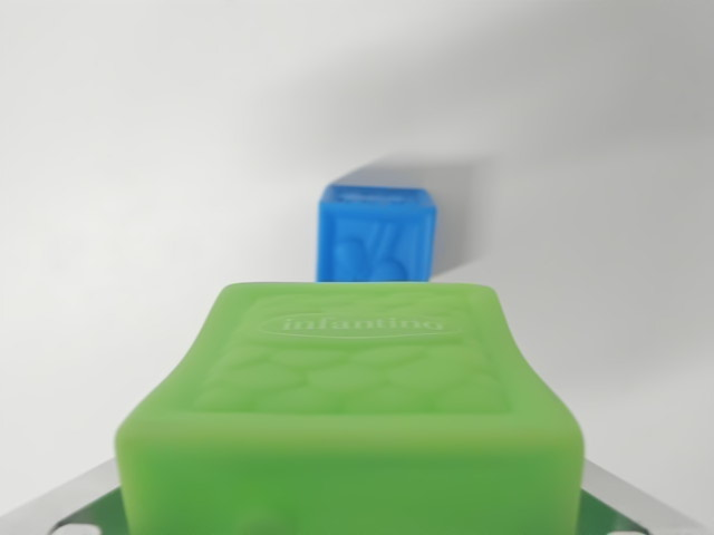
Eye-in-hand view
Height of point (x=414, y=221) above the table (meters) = 0.051
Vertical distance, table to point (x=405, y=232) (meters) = 0.050
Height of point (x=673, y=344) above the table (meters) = 0.000
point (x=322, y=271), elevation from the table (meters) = 0.050
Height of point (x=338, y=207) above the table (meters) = 0.048
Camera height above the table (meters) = 0.299
